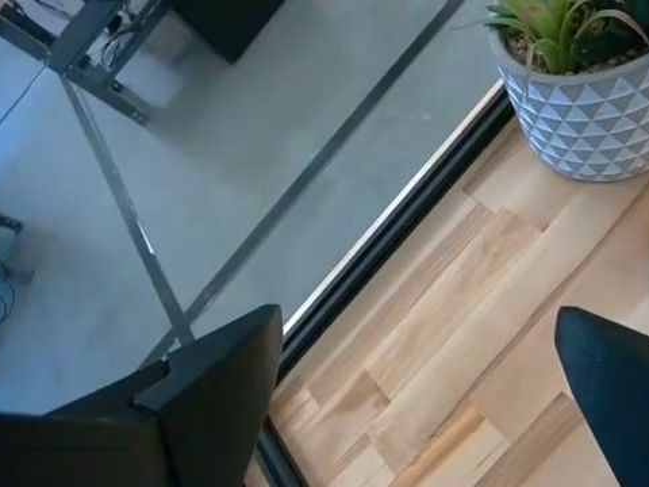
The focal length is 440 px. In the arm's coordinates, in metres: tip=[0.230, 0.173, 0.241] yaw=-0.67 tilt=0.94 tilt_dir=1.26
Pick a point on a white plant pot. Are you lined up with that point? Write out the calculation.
White plant pot: pixel (610, 119)
Spot straight below the gripper: (551, 429)
Error right in the image ≈ 0.079 m
Error up in the image ≈ 0.166 m
Image right, in the arm's axes = (cos(yaw), sin(yaw)) = (cos(-0.67), sin(-0.67)) = (0.784, -0.621)
Image up, in the arm's axes = (-sin(yaw), cos(yaw)) = (0.621, 0.784)
Move = error right · image right + error up · image up = 0.079 · (0.784, -0.621) + 0.166 · (0.621, 0.784) = (0.165, 0.081) m
Goal = tip + move = (0.230, 0.173) + (0.165, 0.081) = (0.395, 0.254) m
Length of the move = √(0.165² + 0.081²) = 0.184 m
Lined up (within 0.02 m)? 0.184 ≥ 0.02, so no
